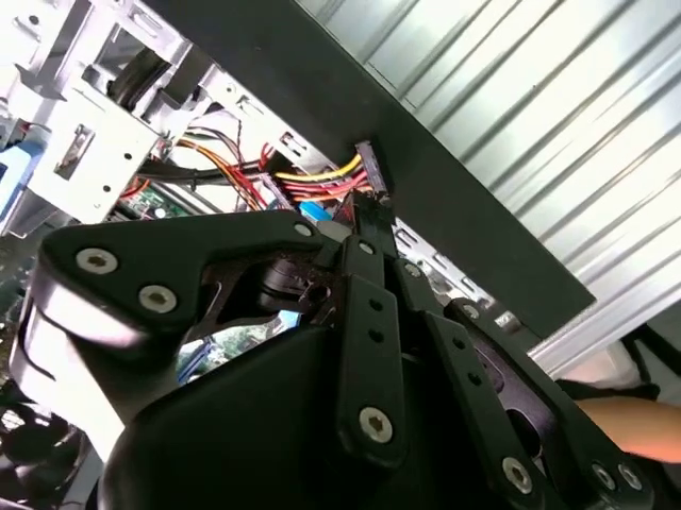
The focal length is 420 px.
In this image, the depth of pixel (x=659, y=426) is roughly 21 inches.
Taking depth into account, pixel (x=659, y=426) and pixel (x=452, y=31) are 22 inches apart.
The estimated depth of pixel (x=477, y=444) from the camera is 3 inches.
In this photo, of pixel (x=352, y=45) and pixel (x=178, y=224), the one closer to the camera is pixel (x=178, y=224).
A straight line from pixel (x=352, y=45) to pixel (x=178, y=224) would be 11 inches long.
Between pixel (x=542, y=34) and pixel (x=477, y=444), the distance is 13 inches.
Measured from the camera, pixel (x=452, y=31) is 12 inches away.
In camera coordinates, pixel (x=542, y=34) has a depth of 12 inches.
